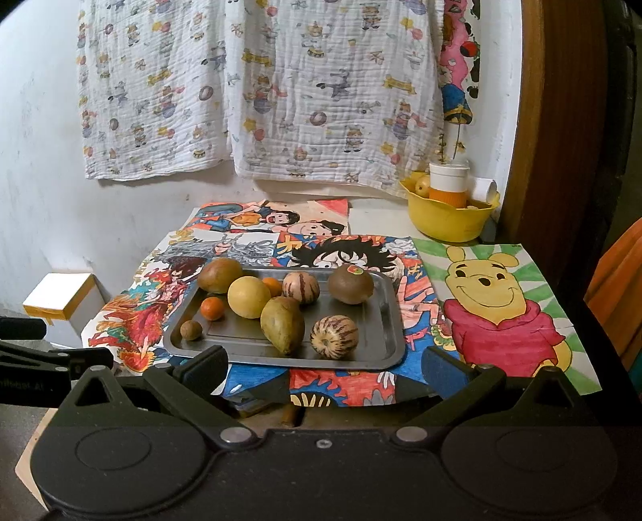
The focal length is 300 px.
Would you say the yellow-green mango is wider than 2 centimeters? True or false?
true
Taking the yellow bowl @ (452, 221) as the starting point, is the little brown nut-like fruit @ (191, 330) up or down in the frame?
down
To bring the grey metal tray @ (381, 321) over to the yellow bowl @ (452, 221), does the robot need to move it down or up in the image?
up
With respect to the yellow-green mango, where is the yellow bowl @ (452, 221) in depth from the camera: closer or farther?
farther
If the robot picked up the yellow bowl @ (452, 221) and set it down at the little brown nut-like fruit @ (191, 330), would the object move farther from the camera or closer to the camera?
closer
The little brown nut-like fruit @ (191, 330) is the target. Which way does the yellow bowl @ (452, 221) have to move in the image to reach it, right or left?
left
